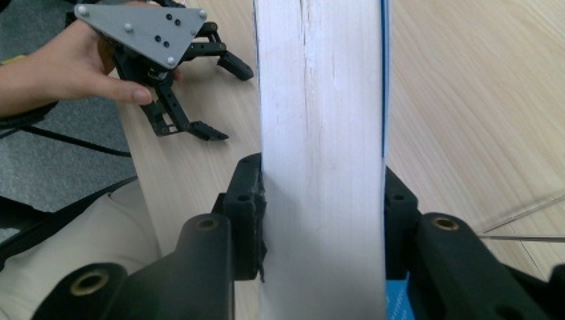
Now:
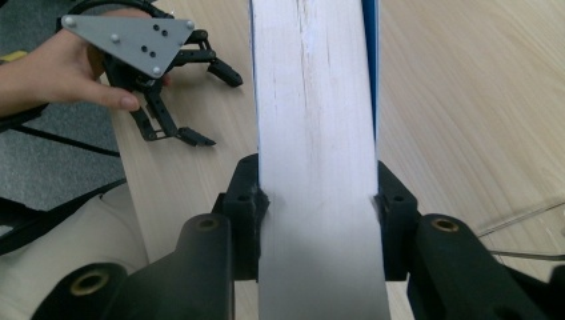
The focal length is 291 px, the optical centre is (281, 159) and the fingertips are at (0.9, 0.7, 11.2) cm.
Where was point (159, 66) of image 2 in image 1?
[173, 56]
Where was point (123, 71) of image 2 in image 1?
[134, 64]
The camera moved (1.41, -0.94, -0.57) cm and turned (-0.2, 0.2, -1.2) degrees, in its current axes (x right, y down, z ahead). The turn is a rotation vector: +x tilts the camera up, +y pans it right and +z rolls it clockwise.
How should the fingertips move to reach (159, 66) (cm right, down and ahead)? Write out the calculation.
Match in image 1: (173, 56)
Lens distortion: small
Without the rotation = (173, 56) rotated by (0.2, -0.2, 1.2) degrees = (174, 52)
Shift in x = 174 - 159 = 15 px
Pixels from centre = 174 - 281 = -107 px
Depth = (focal length × move right - pixels from centre × move ahead) / shift = (291 × 1.41 - (-107) × (-0.57)) / 15 = (410.31 - 60.99) / 15 = 349.32 / 15 = 23.3 cm
Right of the camera = (x - centre x) × depth / focal length = (159 - 281) × 23.3 / 291 = -9.8 cm
Down from the camera = (y - centre y) × depth / focal length = (66 - 159) × 23.3 / 291 = -7.4 cm
From the fingertips = (right, down, depth) - fingertips = (-9.8, -7.4, 23.3) - (0.9, 0.7, 11.2) = (-10.7, -8.1, 12.1) cm
Between the fingers? no
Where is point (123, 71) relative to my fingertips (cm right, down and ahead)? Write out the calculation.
Match in image 1: (134, 64)
Lens distortion: small
Without the rotation = (134, 64) rotated by (0.2, -0.2, 1.2) degrees = (135, 60)
Shift in x = 135 - 123 = 12 px
Pixels from centre = 135 - 281 = -146 px
Depth = (focal length × move right - pixels from centre × move ahead) / shift = (291 × 1.41 - (-146) × (-0.57)) / 12 = (410.31 - 83.22) / 12 = 327.09 / 12 = 27.3 cm
Right of the camera ≈ -15.1 cm
Down from the camera ≈ -8.3 cm
From the fingertips = (right, down, depth) - fingertips = (-15.1, -8.3, 27.3) - (0.9, 0.7, 11.2) = (-16.0, -9.0, 16.1) cm
Between the fingers? no
